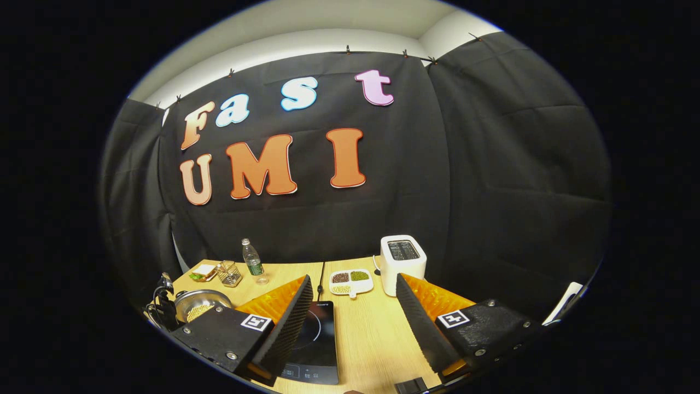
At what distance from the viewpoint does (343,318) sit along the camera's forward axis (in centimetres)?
41.1

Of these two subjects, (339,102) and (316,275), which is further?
(339,102)

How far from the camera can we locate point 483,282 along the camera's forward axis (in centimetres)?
63.4

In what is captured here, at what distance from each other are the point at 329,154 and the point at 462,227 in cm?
83.5

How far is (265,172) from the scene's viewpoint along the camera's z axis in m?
0.782

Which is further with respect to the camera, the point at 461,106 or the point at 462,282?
the point at 462,282

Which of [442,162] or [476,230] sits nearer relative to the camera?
[476,230]

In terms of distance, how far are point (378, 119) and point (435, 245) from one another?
2.832 feet

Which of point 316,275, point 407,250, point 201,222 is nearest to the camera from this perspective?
point 407,250

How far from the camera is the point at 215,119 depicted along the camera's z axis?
2.237ft

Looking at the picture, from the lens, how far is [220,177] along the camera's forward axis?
2.445ft

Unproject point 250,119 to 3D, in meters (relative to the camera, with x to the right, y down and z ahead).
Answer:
(-0.537, -0.497, 0.730)

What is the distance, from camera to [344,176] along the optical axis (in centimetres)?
83.2

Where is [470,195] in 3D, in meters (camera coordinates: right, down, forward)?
(0.629, -0.036, 0.760)

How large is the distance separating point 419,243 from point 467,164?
1.861 ft

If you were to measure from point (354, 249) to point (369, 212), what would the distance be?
244mm

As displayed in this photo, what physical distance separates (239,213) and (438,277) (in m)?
1.292

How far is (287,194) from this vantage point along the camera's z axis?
0.814 m

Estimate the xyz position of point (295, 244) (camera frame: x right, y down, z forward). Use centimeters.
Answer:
(-28.7, 25.9, 85.6)

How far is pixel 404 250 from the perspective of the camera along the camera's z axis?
0.515 metres

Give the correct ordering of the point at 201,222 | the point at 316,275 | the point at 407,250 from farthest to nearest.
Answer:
the point at 201,222 → the point at 316,275 → the point at 407,250

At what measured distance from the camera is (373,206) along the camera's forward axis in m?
0.869

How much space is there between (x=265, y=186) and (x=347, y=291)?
65.6 cm
